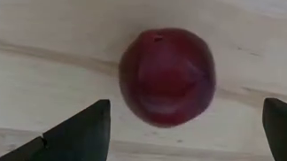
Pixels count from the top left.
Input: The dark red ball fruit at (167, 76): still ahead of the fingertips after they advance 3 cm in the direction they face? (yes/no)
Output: No.
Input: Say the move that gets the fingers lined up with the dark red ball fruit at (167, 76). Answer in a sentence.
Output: The end effector points straight at the dark red ball fruit at (167, 76) after shifting 0.7 cm to the left and 0.6 cm up.
